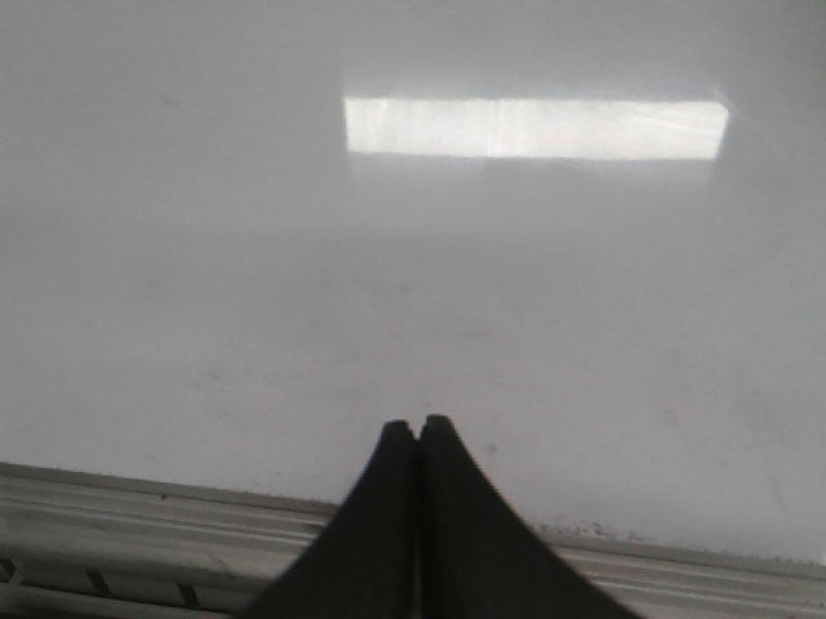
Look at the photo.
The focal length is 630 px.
Quick check: how far is the rectangular glare @ (537,130) from the board @ (195,257) (m)? Reply in plain English.
=> The Euclidean distance from the rectangular glare to the board measures 0.098 m.
How wide is the rectangular glare where the fingers would close on it (m)? Reply in plain English.
=> The estimated width of the rectangular glare is 0.016 m.
What distance is the board from the camera at (m)? Reply in plain English.
=> The range from the camera to the board is 0.172 m.
how big is the rectangular glare lengthwise
Use m. Reply in plain English.
=> Based on the photo, the length of the rectangular glare is estimated at 0.098 m.
